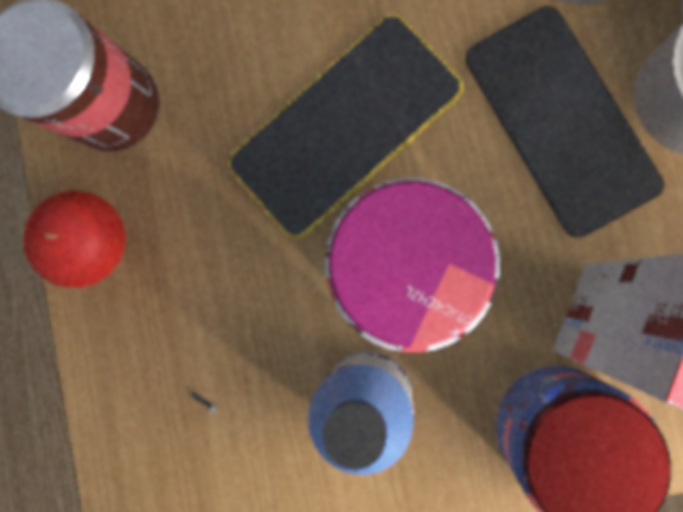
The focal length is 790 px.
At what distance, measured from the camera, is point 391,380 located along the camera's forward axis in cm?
41.2

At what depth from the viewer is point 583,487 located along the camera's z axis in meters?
0.40

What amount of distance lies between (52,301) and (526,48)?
0.36 metres

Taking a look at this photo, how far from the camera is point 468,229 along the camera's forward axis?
37.1cm

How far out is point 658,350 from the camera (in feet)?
1.02

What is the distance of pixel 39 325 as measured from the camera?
3.971ft

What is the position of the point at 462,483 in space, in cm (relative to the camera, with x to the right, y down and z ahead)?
(7.5, 14.1, 50.6)

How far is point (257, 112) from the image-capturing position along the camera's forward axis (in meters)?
0.53

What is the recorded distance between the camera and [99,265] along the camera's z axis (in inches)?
19.15

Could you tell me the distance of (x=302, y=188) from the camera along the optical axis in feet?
1.68

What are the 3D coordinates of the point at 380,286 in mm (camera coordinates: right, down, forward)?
(19, 14, 374)

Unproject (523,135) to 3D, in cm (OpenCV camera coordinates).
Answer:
(11.7, -7.7, 50.1)

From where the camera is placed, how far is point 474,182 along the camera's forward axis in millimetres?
511
